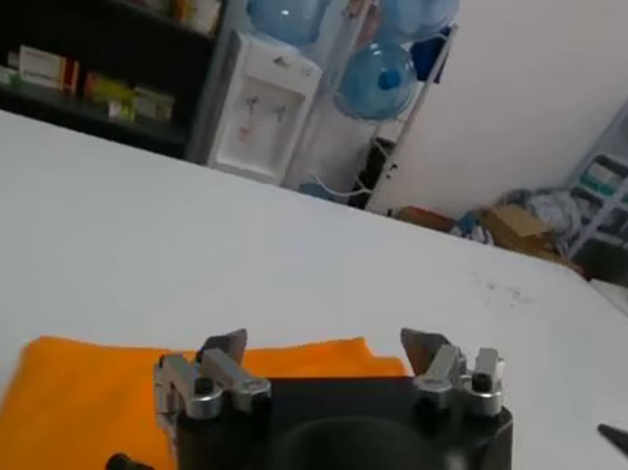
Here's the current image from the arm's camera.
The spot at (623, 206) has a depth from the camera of two hundred forty-nine centimetres.
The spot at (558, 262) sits two hundred thirty-nine centimetres from the camera.
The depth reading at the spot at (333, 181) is two hundred nine centimetres.
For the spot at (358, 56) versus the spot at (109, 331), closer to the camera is the spot at (109, 331).
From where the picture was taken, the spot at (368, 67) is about one hundred forty-seven centimetres away.
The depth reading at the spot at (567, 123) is two hundred twenty-nine centimetres.
